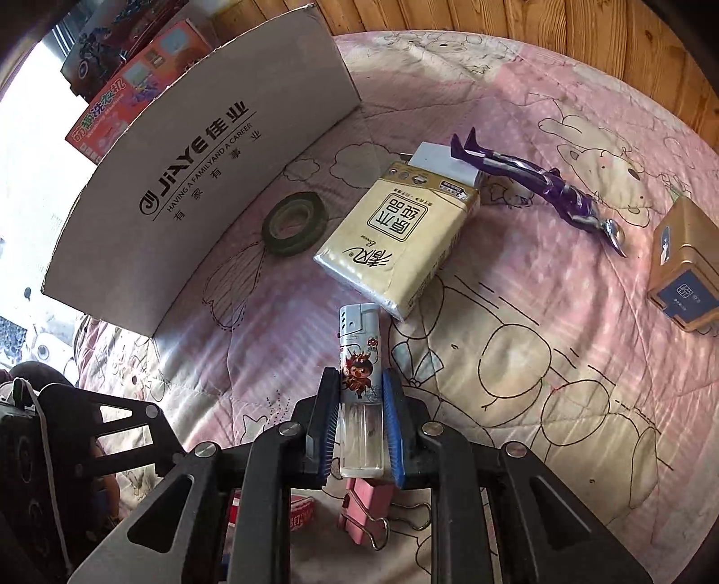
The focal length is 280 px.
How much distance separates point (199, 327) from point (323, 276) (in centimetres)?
10.5

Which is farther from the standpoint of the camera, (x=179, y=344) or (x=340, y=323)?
(x=179, y=344)

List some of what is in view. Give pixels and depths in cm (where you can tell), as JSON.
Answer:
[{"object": "green tape roll", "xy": [295, 223], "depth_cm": 17.8}, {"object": "white charger", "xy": [445, 162], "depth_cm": 13.7}, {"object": "white cardboard box", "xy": [202, 171], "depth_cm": 15.9}, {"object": "clear lighter", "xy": [360, 378]}, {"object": "tissue pack", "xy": [400, 238], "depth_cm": 12.2}, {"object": "small gold box", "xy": [688, 265]}]

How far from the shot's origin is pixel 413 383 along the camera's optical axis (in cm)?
12.1

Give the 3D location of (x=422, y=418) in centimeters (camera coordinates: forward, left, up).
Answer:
(8.8, -2.2, -3.9)

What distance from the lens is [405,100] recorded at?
202 millimetres

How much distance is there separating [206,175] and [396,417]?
0.643 ft

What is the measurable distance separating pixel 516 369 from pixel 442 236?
0.068 m

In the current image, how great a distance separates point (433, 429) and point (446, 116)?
220mm

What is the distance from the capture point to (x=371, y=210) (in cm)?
13.2

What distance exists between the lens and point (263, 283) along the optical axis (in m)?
0.171

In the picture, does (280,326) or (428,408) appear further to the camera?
(280,326)

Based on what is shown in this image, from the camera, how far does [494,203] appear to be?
13.9cm

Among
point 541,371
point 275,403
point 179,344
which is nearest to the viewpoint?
point 541,371

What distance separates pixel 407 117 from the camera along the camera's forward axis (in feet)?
0.626

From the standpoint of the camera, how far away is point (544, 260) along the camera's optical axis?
0.119 meters

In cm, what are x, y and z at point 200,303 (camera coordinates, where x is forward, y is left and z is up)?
(18.8, 12.3, 0.1)

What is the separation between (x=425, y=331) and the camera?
128mm
